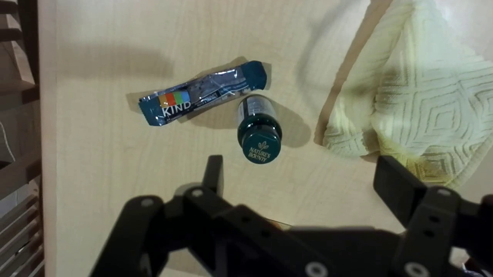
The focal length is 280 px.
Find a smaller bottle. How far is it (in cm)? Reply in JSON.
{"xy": [262, 130], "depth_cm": 28.1}
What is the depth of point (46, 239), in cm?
46.9
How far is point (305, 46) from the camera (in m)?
0.351
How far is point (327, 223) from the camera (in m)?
0.478
